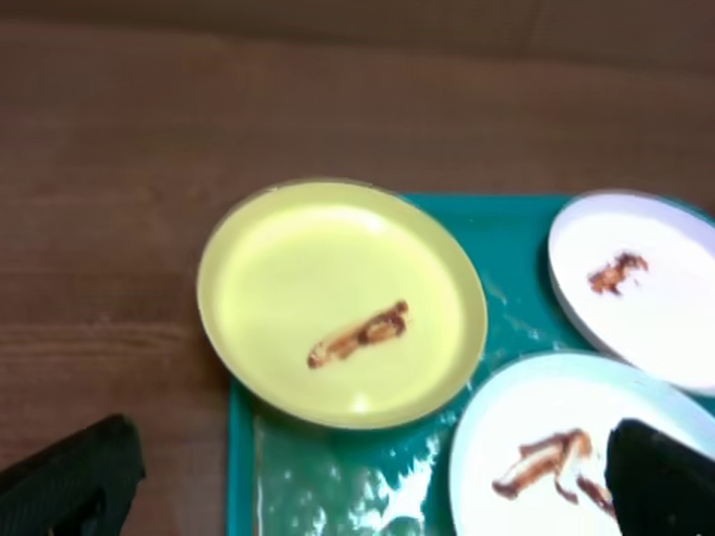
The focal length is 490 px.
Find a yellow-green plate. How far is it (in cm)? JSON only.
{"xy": [323, 250], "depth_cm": 34.6}
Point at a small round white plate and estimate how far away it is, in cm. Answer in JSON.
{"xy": [694, 320], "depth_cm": 36.4}
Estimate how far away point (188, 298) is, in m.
0.323
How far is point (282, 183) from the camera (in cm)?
40.2
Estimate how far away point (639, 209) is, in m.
0.418
